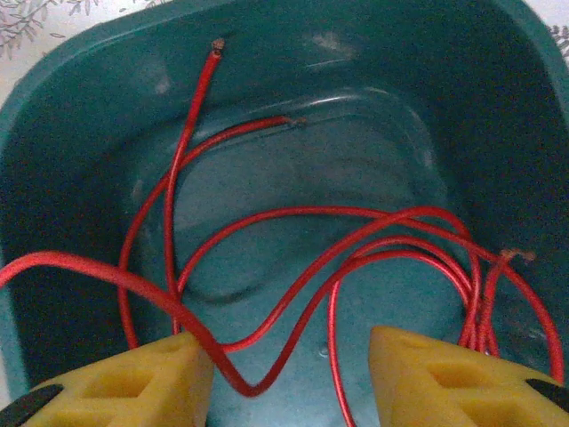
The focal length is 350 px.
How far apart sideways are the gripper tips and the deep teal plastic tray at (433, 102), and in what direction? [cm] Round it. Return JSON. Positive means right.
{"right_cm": 6}
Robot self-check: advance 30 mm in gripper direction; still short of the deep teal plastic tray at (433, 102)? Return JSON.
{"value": true}
